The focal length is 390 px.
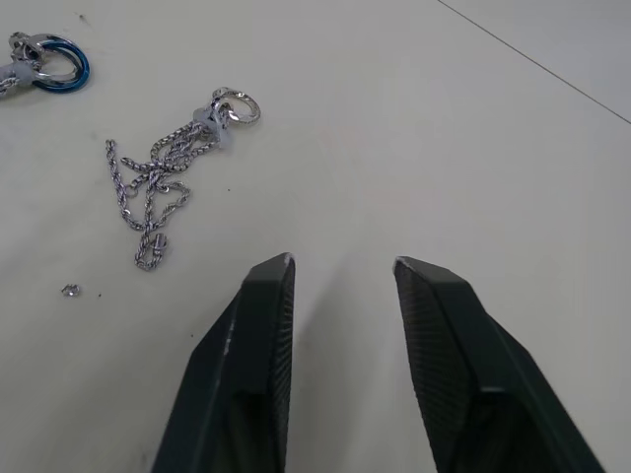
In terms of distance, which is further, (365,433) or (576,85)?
(576,85)

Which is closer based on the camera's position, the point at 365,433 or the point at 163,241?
the point at 365,433

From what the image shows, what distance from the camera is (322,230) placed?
14.0cm

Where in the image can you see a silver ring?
(226, 94)

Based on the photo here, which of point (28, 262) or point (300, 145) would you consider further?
point (300, 145)

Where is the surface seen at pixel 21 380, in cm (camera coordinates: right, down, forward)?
(-7.0, 3.5, 9.3)

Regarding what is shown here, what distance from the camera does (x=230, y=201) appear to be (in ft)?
0.443

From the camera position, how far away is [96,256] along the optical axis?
113 millimetres

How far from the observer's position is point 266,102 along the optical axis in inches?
6.35

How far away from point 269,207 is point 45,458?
0.299ft

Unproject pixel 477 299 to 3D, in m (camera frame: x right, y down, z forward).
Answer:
(0.030, 0.012, 0.071)

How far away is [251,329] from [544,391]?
48mm

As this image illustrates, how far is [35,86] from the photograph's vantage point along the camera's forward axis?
133mm

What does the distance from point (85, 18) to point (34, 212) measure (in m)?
0.091

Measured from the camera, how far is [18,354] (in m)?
0.095

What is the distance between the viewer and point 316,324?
11.8 centimetres

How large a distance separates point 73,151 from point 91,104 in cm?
2.1

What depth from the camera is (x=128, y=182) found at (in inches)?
5.01
